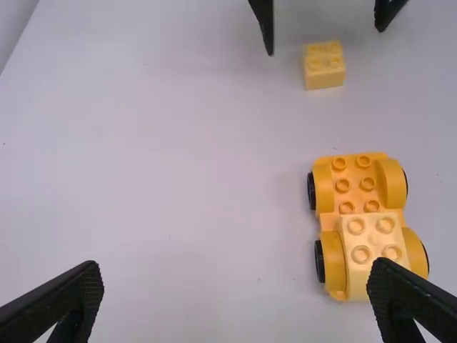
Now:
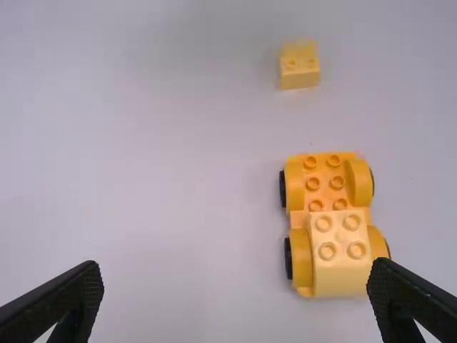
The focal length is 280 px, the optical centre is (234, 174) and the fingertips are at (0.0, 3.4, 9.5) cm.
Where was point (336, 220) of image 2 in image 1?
[369, 222]
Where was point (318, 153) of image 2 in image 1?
[347, 155]
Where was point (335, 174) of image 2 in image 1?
[366, 176]
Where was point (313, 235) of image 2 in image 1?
[345, 238]
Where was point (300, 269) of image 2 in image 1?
[333, 272]
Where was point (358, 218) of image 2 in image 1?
[392, 220]
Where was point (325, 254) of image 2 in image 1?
[359, 257]
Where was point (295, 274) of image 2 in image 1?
[328, 277]
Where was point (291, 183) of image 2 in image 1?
[320, 185]
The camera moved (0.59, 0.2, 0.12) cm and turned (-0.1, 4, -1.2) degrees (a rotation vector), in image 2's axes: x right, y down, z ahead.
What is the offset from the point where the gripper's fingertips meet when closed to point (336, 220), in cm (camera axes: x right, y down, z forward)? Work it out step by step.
Same point in image 1: (369, 222)
Lens distortion: small
With the camera's turn undone = (369, 222) rotated by (0.1, -4, 1.2) degrees = (345, 223)
Parallax in x = 345 - 336 = 9 px, too small to triangulate
Depth ≈ 16.5 cm
Right of the camera = (x - centre x) * depth / focal length = (336 - 234) * 16.5 / 280 = 6.0 cm
Down from the camera = (y - centre y) * depth / focal length = (220 - 174) * 16.5 / 280 = 2.7 cm
From the fingertips = (right, down, depth) - fingertips = (6.0, 2.7, 16.5) - (0.0, 3.4, 9.5) = (6.0, -0.7, 7.0) cm
Would closing now pinch that exact spot? no
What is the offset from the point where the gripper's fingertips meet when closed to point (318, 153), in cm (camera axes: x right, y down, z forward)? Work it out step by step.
Same point in image 1: (347, 155)
Lens distortion: small
With the camera's turn undone = (347, 155) rotated by (0.1, -4, 1.2) degrees = (325, 157)
Parallax in x = 325 - 318 = 7 px, too small to triangulate
Depth ≈ 20.1 cm
Right of the camera = (x - centre x) * depth / focal length = (318 - 234) * 20.1 / 280 = 6.0 cm
Down from the camera = (y - centre y) * depth / focal length = (153 - 174) * 20.1 / 280 = -1.5 cm
From the fingertips = (right, down, depth) - fingertips = (6.0, -1.5, 20.1) - (0.0, 3.4, 9.5) = (6.0, -4.9, 10.6) cm
Would closing now pinch that exact spot? no
